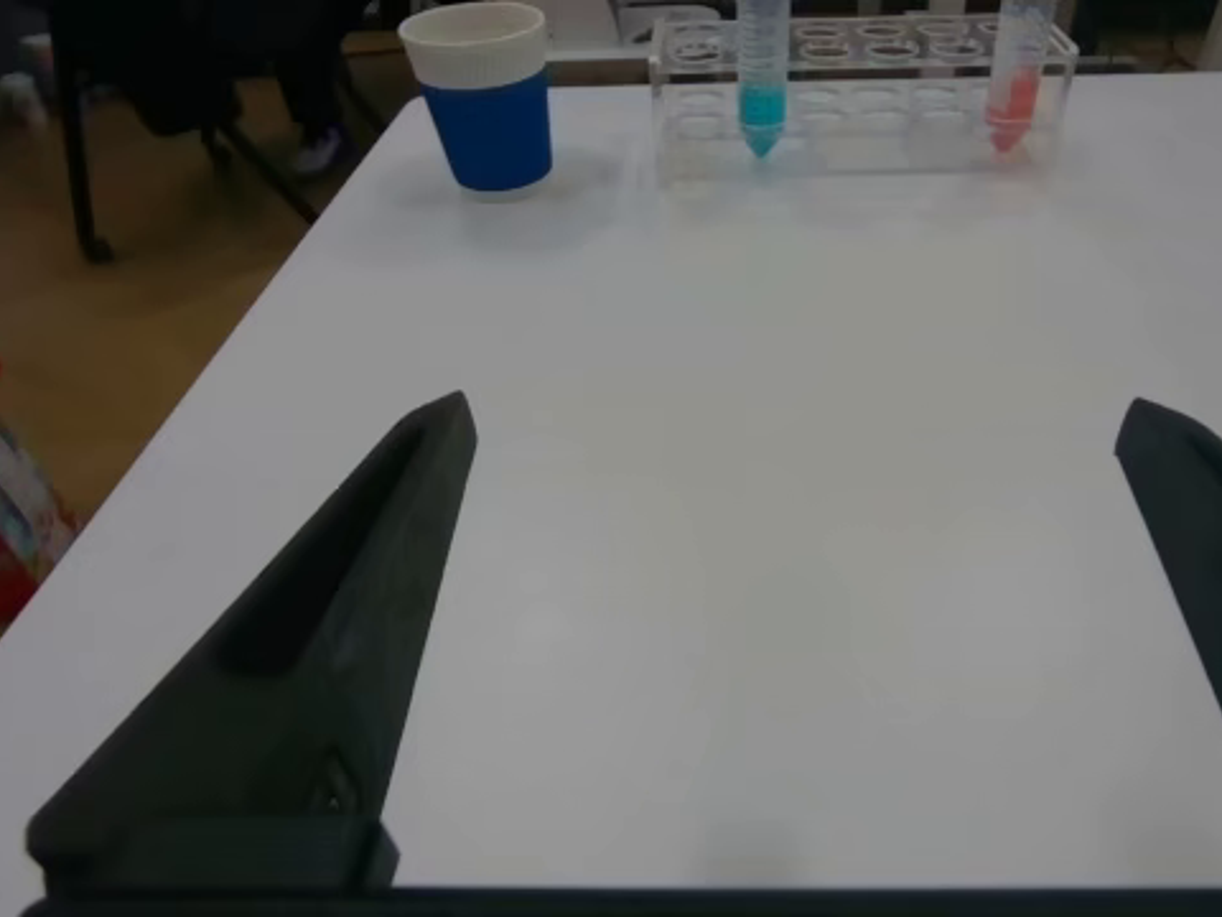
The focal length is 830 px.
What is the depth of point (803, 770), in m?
0.231
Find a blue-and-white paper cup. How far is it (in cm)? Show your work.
Position in the image: (477, 113)
Edge pixels: (429, 103), (546, 98)
Span in pixels = sqrt((546 - 429)^2 + (103 - 98)^2) = 117 px
True span: about 6.3 cm
Depth = focal length * true span / span in pixels = 830 * 6.3 / 117 = 44.7 cm
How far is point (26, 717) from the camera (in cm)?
24.8
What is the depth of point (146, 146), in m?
2.323
